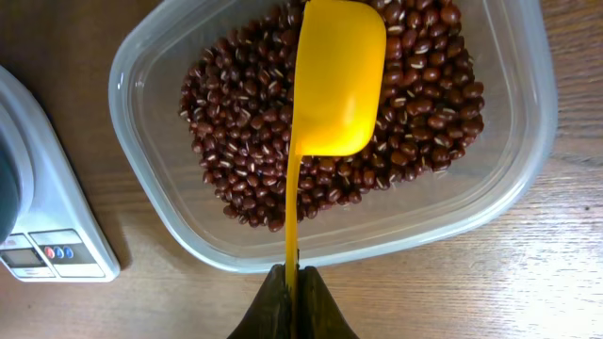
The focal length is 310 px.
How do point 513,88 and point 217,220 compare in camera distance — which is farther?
point 217,220

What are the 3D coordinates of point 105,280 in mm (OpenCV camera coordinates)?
(-180, 104, 283)

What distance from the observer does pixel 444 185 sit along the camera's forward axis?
0.569 feet

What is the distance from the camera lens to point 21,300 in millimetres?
379

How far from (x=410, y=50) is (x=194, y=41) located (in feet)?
0.43

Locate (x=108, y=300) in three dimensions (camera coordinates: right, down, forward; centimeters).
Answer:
(-20.0, 13.9, 31.9)

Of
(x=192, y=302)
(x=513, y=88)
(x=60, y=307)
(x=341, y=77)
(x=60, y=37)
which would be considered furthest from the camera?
(x=60, y=307)

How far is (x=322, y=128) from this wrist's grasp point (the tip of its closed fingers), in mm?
61

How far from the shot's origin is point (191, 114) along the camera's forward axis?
0.18 metres

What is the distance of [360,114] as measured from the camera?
12.7cm

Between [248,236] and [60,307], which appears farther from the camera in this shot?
[60,307]

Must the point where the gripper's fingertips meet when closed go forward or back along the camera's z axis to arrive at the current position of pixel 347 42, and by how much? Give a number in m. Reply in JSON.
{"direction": "forward", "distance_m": 0.029}

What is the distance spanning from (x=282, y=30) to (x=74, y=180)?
22.3 centimetres

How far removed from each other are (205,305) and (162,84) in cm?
19.1

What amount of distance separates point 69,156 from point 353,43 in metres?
0.27

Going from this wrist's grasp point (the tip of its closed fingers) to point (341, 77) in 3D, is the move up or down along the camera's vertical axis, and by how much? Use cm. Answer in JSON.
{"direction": "up", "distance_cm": 7.2}

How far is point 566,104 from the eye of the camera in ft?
0.47

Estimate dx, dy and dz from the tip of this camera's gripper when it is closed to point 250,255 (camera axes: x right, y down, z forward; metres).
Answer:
(-0.037, 0.032, 0.142)

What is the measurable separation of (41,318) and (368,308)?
412mm

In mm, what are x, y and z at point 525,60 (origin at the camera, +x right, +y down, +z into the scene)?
(107, -51, 143)

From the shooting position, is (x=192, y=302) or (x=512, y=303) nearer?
(x=512, y=303)

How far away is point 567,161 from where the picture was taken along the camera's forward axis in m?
0.15

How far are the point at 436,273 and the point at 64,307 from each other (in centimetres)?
40.4

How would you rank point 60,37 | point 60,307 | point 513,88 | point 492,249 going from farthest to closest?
point 60,307, point 60,37, point 492,249, point 513,88

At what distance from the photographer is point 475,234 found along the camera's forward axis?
0.18 metres

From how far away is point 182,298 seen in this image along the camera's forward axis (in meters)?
0.28

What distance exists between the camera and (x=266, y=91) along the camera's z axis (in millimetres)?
170
